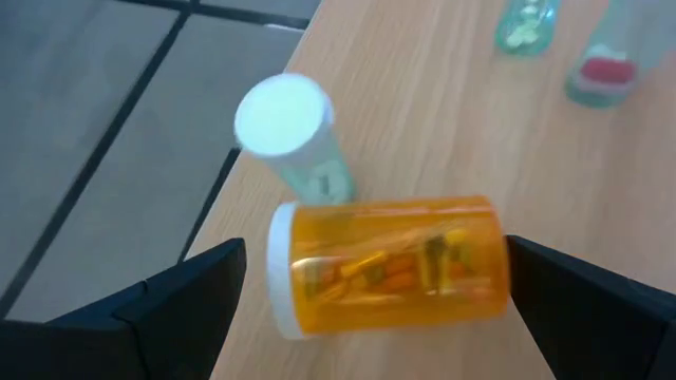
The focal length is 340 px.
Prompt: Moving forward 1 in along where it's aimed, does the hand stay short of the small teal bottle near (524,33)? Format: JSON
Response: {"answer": true}

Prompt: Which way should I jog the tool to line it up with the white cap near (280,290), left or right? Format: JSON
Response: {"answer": "left"}

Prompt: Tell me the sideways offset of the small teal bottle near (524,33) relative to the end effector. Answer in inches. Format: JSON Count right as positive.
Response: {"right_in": 2.8}

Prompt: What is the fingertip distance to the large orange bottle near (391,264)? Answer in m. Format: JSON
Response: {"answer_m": 0.013}

